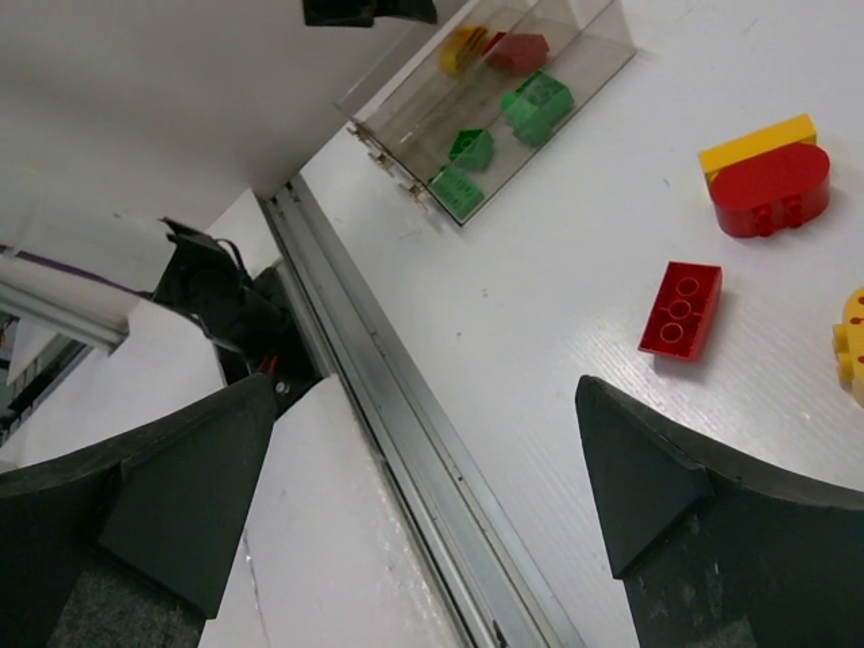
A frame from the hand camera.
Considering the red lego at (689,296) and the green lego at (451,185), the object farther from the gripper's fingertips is the green lego.
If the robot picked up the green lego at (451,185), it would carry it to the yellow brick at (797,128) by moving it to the right in the frame.
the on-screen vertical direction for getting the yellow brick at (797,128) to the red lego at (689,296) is down
